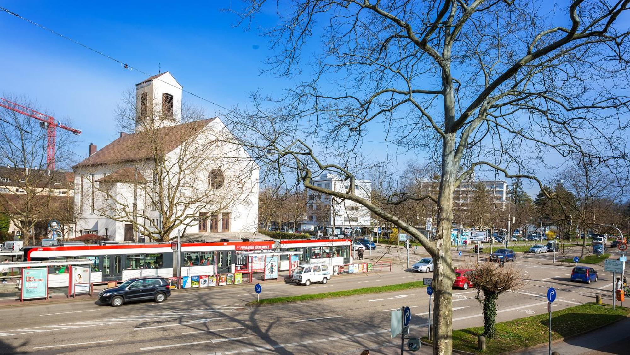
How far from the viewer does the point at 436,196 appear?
33.7 feet

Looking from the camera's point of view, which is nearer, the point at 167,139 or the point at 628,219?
the point at 628,219

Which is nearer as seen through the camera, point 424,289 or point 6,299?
point 6,299

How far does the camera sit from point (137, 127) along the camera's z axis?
37156 millimetres

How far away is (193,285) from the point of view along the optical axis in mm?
29578

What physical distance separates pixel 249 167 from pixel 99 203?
55.4 m

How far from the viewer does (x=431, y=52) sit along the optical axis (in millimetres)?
7336

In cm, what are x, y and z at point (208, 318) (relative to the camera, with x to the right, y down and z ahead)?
(-512, 677, 1977)

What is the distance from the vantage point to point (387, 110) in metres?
8.37

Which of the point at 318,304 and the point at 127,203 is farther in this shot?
the point at 127,203

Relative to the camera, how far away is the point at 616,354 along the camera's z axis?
14.8 meters

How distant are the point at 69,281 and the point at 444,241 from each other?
82.2 feet

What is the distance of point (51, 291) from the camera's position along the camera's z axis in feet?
88.3

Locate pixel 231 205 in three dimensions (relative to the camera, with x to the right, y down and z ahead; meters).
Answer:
(-8.48, 2.81, 41.59)

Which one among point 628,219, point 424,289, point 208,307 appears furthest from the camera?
point 424,289

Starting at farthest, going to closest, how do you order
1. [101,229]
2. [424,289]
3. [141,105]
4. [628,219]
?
1. [101,229]
2. [141,105]
3. [424,289]
4. [628,219]

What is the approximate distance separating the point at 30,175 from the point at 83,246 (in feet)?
64.4

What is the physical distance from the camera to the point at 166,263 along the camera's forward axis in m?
30.3

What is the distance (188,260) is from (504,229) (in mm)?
47809

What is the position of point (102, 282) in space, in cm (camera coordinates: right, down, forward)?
(-1427, 703, 2750)

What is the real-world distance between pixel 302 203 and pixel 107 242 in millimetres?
31232

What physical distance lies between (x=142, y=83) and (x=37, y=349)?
56.2 meters

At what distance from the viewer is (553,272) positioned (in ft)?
136
